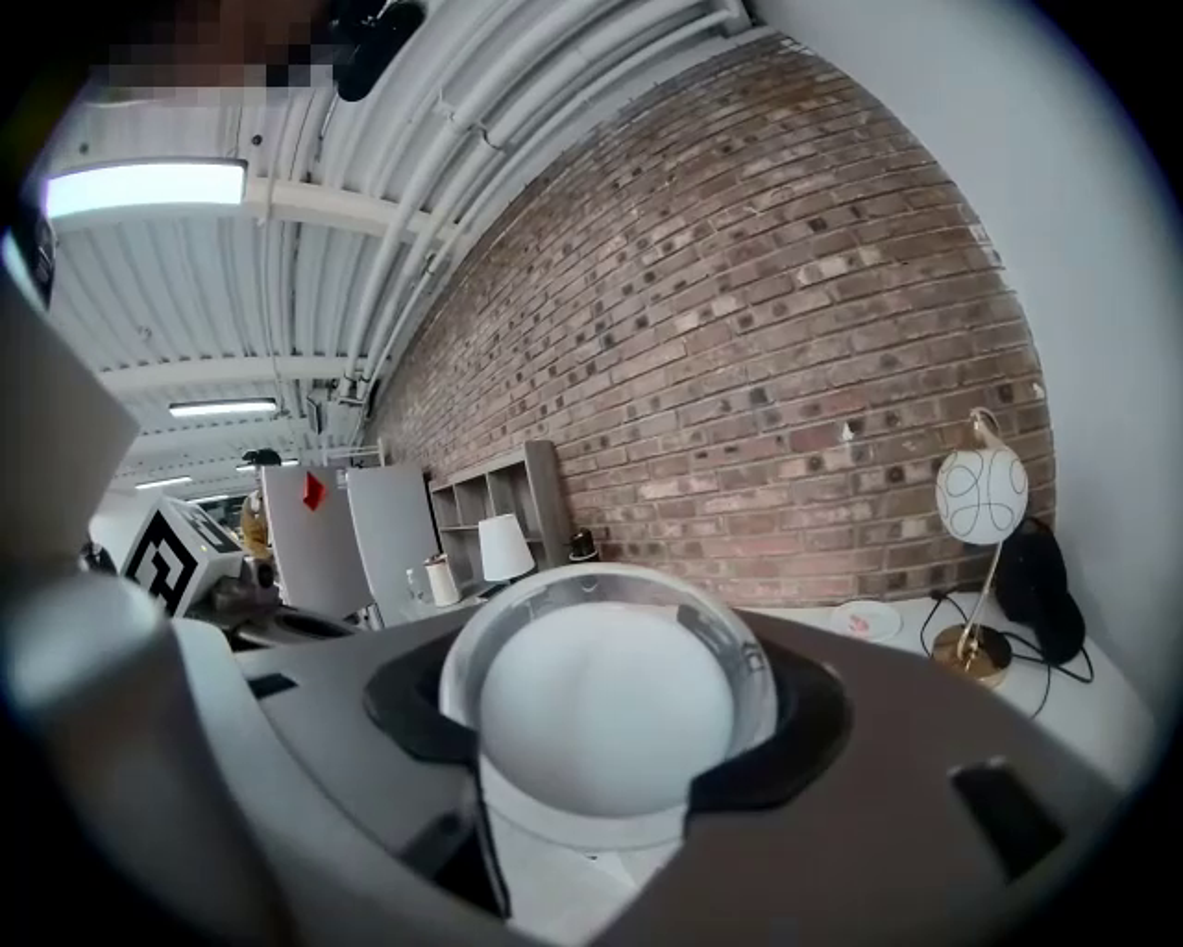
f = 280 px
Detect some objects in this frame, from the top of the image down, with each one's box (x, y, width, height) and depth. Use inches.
gray wooden shelf: [429, 440, 142, 146]; 43.4 in
white lamp: [479, 514, 55, 69]; 30.0 in
white paper towel roll: [425, 557, 35, 50]; 44.0 in

